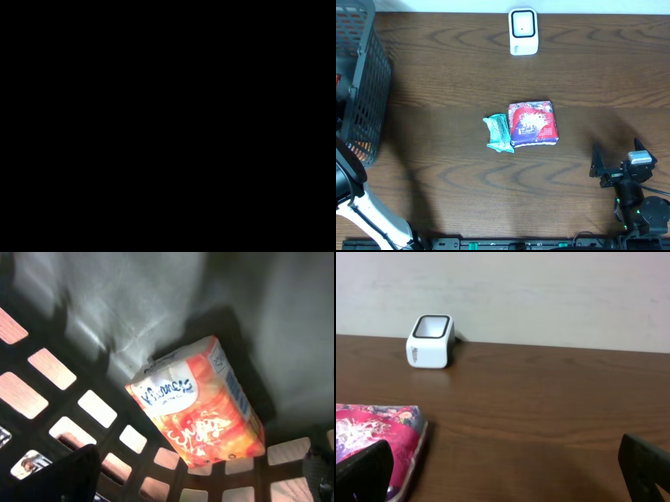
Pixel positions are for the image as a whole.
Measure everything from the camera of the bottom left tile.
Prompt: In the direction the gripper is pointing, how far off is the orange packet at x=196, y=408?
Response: 29 millimetres.

